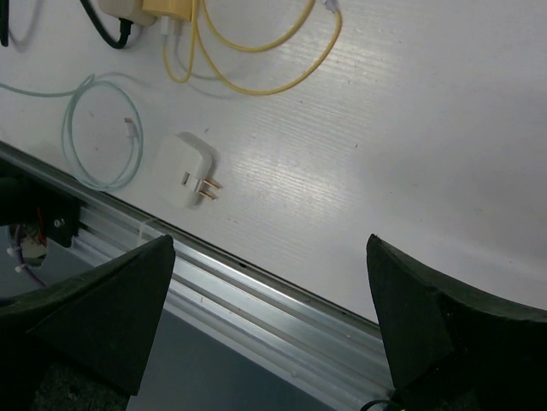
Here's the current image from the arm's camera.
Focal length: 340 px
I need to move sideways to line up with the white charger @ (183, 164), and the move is 9.0 cm to the left.
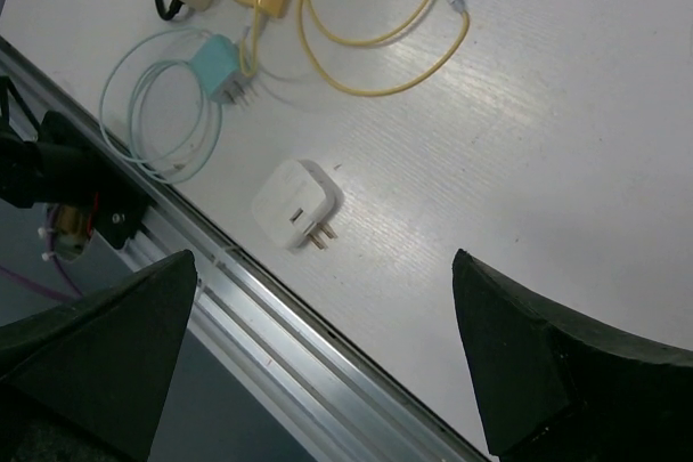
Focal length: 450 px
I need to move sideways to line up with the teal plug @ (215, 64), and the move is 10.3 cm to the left.
